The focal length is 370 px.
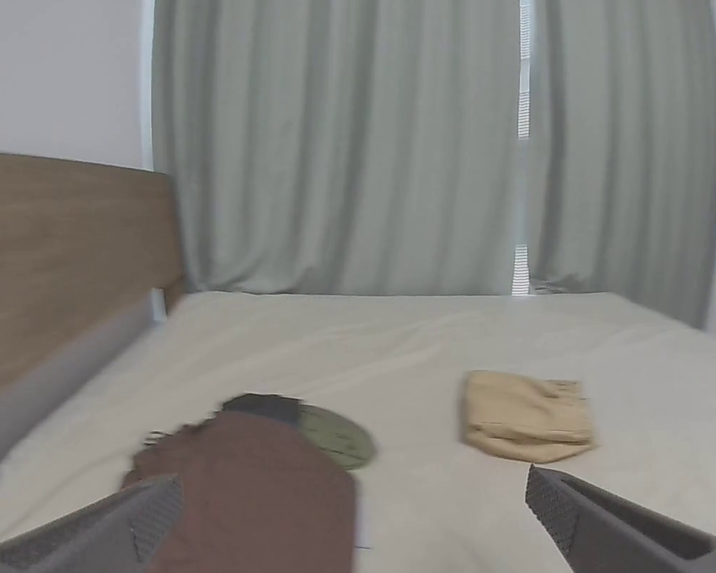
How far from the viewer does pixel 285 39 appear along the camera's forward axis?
1.231 metres

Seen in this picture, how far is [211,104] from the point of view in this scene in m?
1.240

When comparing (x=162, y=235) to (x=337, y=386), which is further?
(x=162, y=235)

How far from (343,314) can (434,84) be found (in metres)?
0.972

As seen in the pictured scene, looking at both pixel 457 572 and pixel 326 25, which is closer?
pixel 457 572

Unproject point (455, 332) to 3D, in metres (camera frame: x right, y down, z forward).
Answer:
(0.292, 0.138, 1.088)

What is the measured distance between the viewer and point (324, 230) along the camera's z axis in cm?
144.9

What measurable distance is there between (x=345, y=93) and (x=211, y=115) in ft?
1.697

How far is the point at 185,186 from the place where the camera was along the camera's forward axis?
4.271ft

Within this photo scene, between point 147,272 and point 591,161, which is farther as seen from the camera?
point 591,161

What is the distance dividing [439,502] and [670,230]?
1.987 meters

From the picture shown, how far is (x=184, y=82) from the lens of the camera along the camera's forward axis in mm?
1190

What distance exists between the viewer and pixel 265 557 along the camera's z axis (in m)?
0.309

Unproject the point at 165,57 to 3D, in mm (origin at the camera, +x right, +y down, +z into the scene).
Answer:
(-719, -869, 1155)

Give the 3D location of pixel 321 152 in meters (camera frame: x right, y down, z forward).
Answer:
(-0.138, -0.509, 1.353)

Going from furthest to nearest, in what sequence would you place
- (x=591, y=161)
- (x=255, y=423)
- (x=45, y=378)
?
1. (x=591, y=161)
2. (x=45, y=378)
3. (x=255, y=423)

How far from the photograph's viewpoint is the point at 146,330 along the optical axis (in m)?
1.122

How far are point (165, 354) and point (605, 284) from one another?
6.216 feet

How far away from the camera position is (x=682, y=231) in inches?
62.24

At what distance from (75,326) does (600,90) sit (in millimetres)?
2093

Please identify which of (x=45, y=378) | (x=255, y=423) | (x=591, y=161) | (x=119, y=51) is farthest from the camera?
(x=591, y=161)

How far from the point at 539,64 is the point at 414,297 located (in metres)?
1.147

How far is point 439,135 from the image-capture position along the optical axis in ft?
4.595
